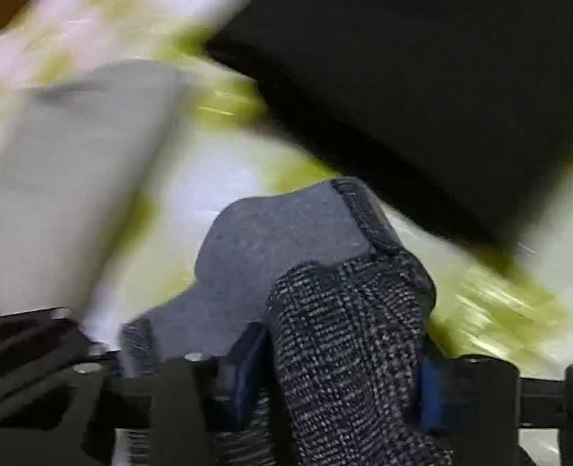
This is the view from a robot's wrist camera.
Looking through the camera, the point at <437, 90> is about 198 millimeters away.
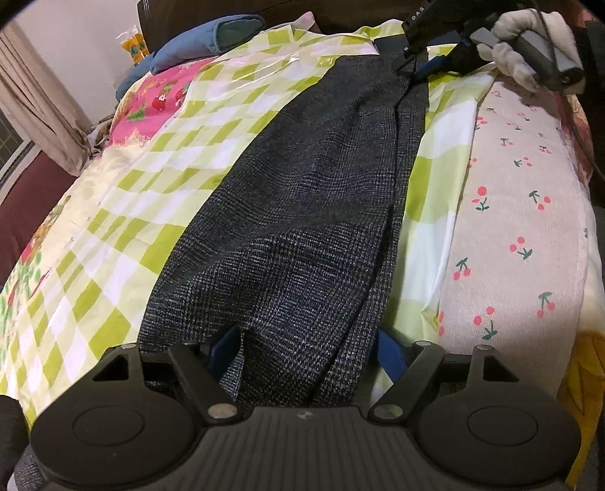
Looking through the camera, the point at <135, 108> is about 664 millimeters away.
